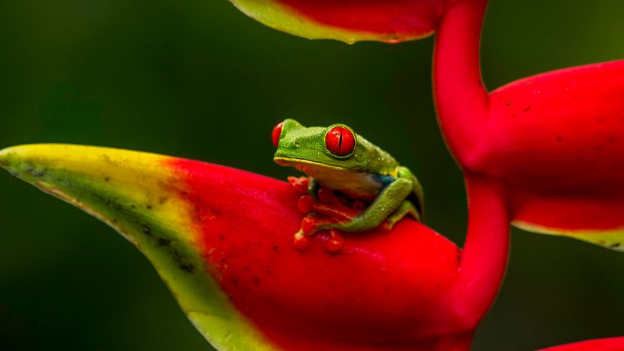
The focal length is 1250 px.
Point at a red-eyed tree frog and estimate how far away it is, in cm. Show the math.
Location: (347, 179)
Opposite edges: (271, 135), (420, 220)
Span in the image = sqrt((420 - 271)**2 + (220 - 135)**2) = 172 px
True span ~ 4.2 cm
Depth = focal length * true span / span in the image = 1250 * 4.2 / 172 = 30.5 cm
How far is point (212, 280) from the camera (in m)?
0.293
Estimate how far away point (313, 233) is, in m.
0.293
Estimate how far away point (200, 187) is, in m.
0.292
